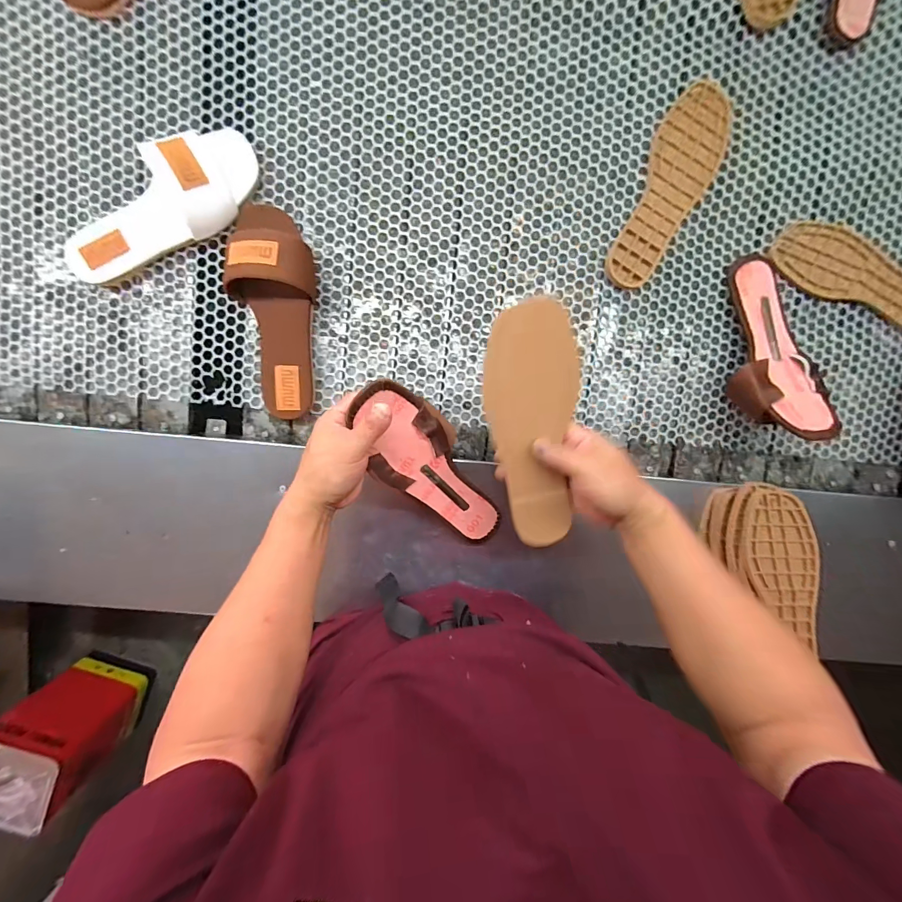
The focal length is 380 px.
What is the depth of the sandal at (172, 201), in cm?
44.9
